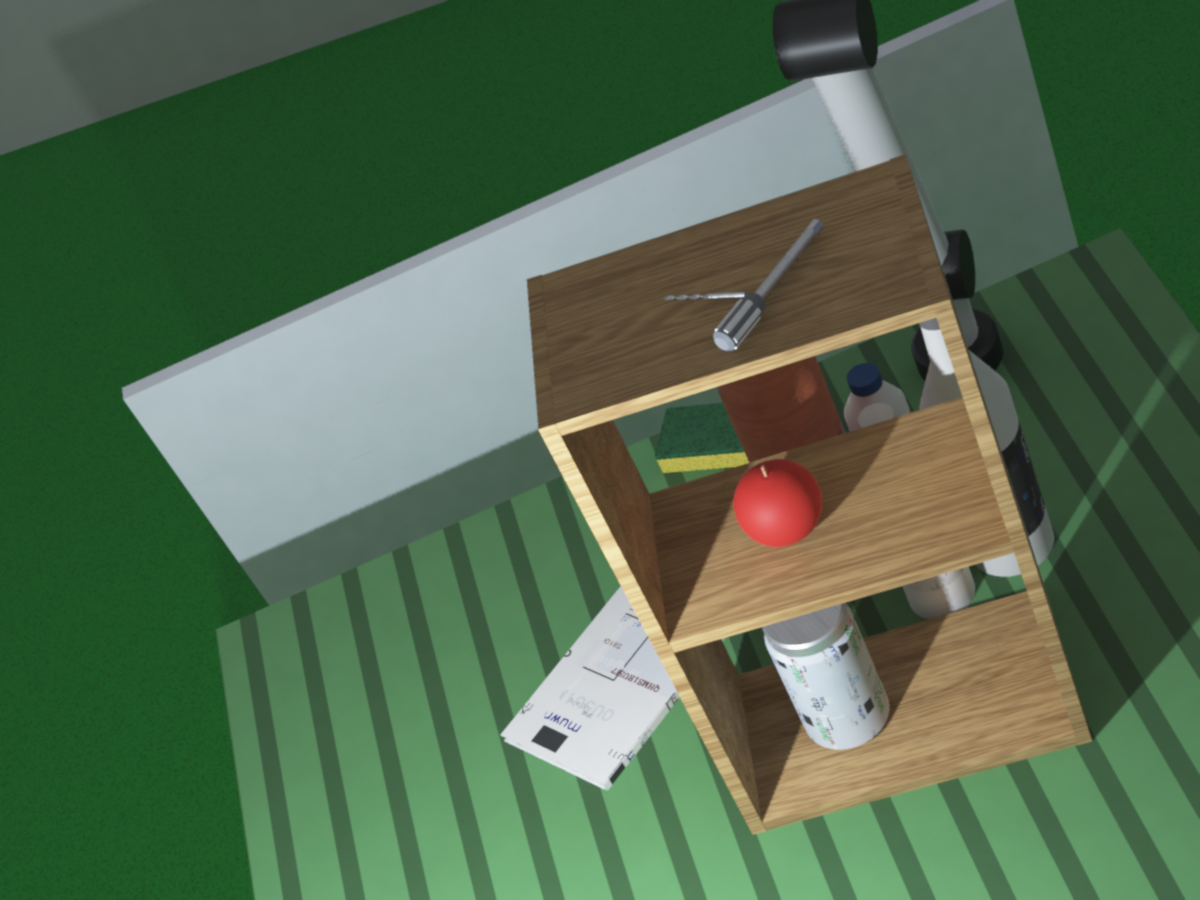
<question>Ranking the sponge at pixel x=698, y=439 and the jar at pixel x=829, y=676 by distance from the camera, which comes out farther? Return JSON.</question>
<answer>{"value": "sponge"}</answer>
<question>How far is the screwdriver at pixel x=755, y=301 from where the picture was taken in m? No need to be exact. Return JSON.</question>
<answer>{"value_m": 1.5}</answer>
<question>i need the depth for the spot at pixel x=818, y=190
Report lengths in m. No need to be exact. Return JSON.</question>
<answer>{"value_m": 1.5}</answer>
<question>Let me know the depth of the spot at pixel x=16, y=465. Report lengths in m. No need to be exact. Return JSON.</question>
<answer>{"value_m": 3.8}</answer>
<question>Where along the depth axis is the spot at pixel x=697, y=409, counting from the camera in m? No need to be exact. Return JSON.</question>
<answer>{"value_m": 2.1}</answer>
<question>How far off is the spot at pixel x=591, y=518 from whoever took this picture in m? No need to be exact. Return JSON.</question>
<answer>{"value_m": 1.5}</answer>
